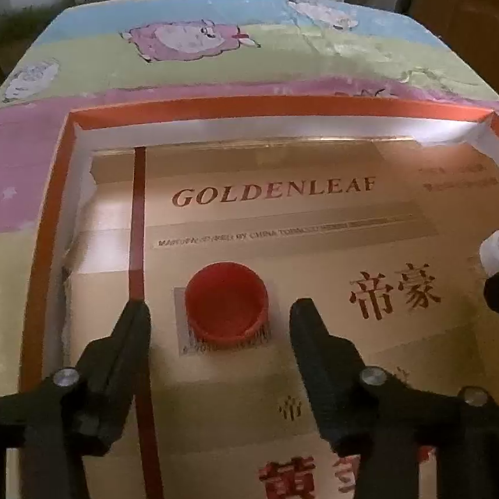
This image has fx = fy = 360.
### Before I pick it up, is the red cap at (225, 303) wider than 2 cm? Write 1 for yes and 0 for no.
1

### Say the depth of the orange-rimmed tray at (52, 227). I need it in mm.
141 mm

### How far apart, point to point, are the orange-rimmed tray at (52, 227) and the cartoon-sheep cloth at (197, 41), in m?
0.249 m

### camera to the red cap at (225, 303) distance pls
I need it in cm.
12.9 cm

